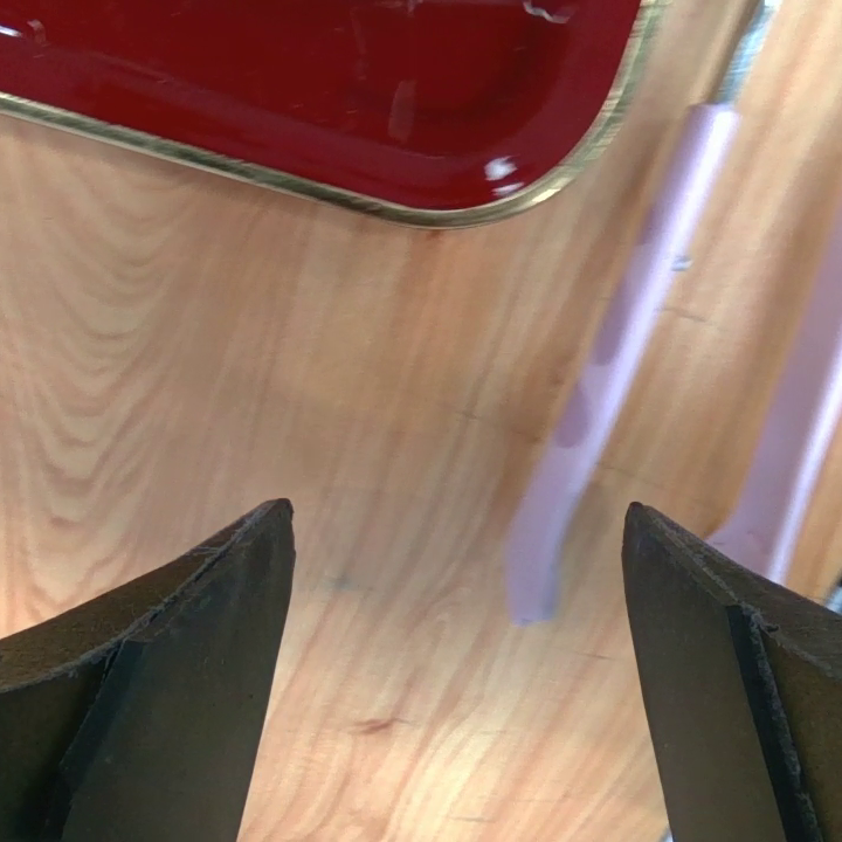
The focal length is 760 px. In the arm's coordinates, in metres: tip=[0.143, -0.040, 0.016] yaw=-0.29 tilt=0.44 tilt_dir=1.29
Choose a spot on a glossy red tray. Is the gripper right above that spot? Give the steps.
Glossy red tray: at (412, 109)
Going straight down, the gripper lands at: (459, 491)
Gap right in the picture ≈ -0.008 m
Gap up in the picture ≈ 0.075 m
Picture right, in the arm's axes = (cos(yaw), sin(yaw)) = (cos(-0.29), sin(-0.29)) = (0.958, -0.286)
Picture up, in the arm's axes = (-sin(yaw), cos(yaw)) = (0.286, 0.958)
Move = gap right × picture right + gap up × picture up = -0.008 × (0.958, -0.286) + 0.075 × (0.286, 0.958) = (0.014, 0.074) m
Target = tip + move = (0.143, -0.040) + (0.014, 0.074) = (0.157, 0.034) m
Length of the move = √(0.014² + 0.074²) = 0.075 m
Lined up (within 0.02 m)? 0.075 ≥ 0.02, so no
